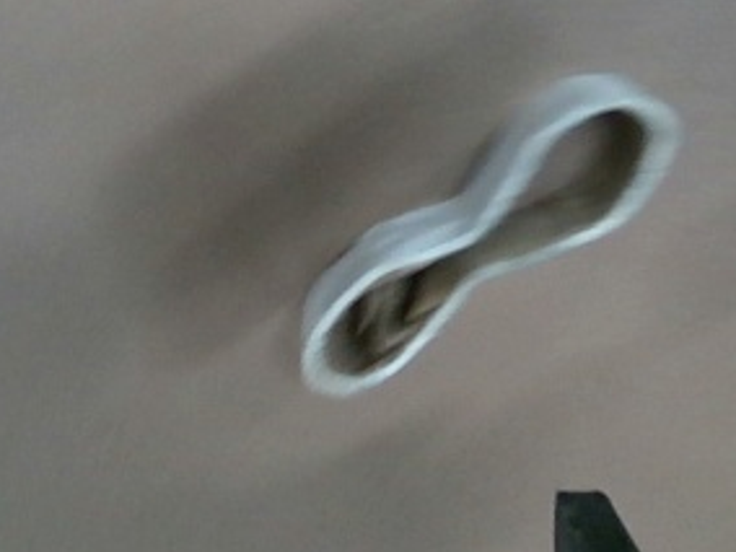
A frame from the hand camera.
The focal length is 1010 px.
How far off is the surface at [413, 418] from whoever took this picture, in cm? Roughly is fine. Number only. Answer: 20
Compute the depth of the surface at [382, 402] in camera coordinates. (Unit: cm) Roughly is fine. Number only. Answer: 20
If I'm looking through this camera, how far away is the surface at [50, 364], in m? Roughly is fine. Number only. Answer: 0.19
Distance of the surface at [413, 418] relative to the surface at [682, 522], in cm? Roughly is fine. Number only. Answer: 6
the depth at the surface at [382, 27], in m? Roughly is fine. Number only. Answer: 0.17
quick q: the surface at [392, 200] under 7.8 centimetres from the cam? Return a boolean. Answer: False
